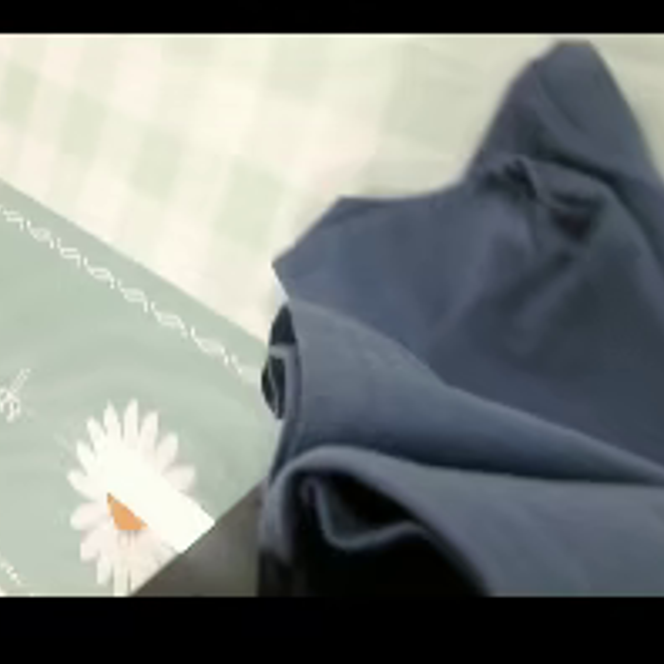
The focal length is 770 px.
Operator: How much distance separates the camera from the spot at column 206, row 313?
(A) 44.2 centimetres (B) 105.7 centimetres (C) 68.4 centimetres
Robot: A
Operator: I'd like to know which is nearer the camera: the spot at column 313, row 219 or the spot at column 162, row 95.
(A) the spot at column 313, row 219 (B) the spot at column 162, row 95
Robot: A
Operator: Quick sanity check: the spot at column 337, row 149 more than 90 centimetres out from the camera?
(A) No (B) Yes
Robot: A
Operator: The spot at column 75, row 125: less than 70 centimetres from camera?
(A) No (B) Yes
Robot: B
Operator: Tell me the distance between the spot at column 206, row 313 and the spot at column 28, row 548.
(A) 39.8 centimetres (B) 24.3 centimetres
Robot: B
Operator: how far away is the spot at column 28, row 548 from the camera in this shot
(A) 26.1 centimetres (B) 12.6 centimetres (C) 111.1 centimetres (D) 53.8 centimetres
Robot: D
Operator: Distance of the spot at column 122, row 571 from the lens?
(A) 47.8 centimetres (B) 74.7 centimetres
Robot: A
